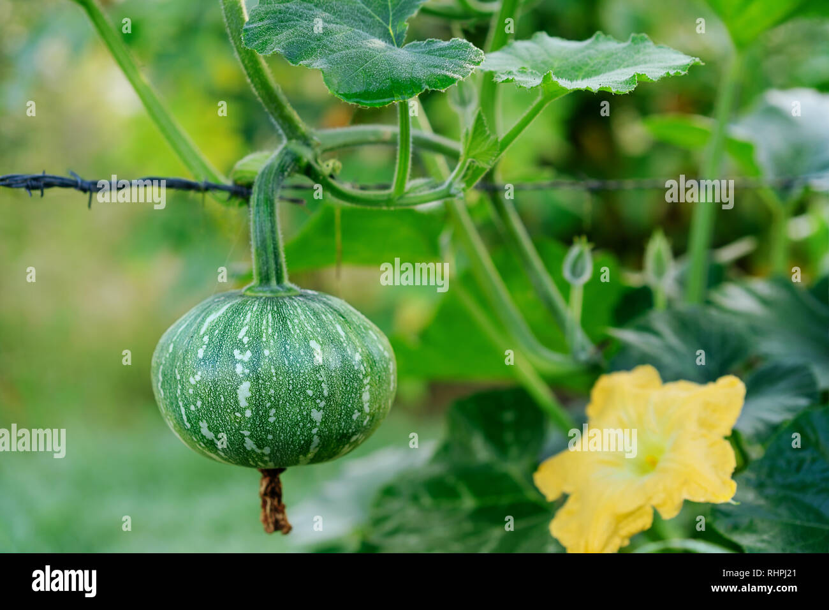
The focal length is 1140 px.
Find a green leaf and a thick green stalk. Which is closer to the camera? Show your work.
Green leaf: at (585, 63), depth ≈ 53.3 cm
Thick green stalk: at (710, 171), depth ≈ 77.4 cm
Depths: 53.3 < 77.4
Answer: green leaf
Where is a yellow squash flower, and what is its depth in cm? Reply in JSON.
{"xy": [654, 465], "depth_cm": 62.8}
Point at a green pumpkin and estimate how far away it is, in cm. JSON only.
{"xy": [274, 364], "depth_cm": 50.5}
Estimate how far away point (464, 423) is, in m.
0.76
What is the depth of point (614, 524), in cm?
58.4
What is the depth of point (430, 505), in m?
0.71
